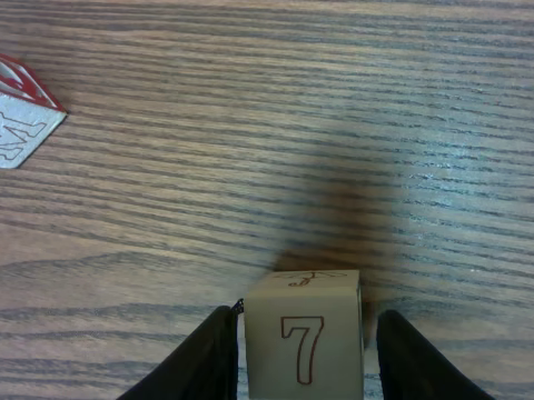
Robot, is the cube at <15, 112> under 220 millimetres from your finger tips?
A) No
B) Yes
B

